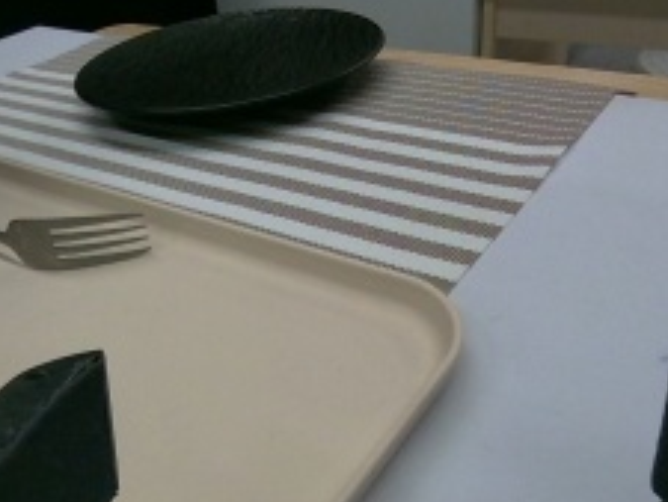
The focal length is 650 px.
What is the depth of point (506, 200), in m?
0.292
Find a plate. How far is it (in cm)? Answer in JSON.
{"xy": [218, 63], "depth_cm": 45.9}
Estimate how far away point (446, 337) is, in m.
0.213
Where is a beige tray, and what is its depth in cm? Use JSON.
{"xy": [280, 346], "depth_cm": 22.8}
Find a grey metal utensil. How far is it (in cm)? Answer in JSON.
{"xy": [54, 242], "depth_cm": 29.3}
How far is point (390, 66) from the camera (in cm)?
44.6
